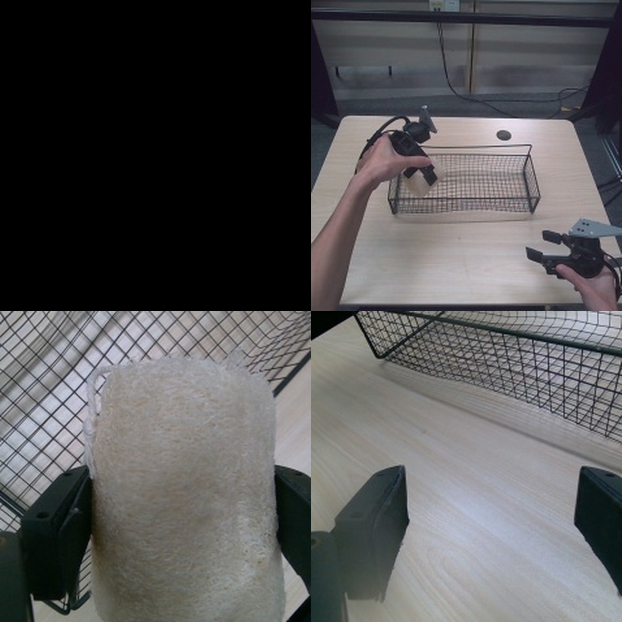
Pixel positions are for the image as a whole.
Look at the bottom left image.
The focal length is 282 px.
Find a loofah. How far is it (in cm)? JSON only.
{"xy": [183, 499], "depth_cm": 7.6}
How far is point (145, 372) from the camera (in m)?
0.078
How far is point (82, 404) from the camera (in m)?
0.223
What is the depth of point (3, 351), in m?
0.205
